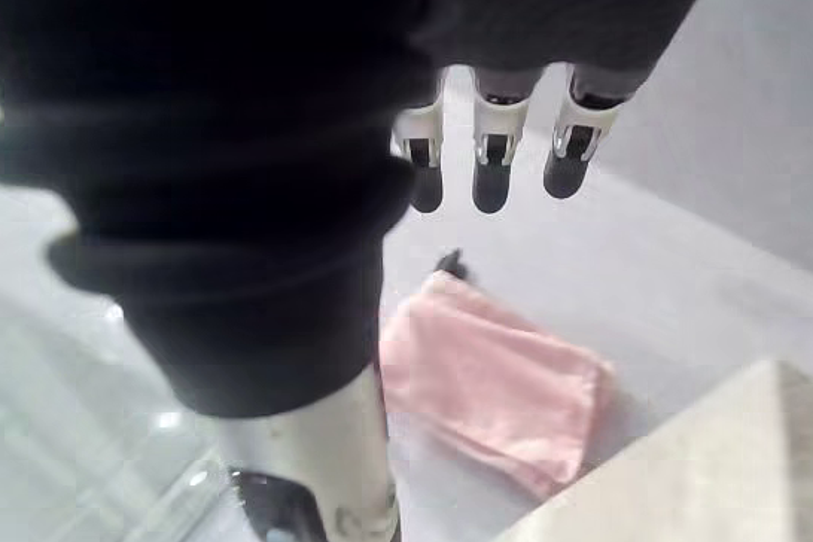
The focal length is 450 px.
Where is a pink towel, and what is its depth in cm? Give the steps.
Location: (518, 404)
Endpoints: (387, 326), (588, 437)
Span in the image = sqrt((588 - 387)^2 + (437 - 326)^2) = 230 px
True span ≈ 35.0 cm
Depth = focal length * true span / span in the image = 450 * 35.0 / 230 = 68.5 cm
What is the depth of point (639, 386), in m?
0.806
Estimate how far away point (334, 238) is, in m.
0.060
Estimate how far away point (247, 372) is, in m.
0.062
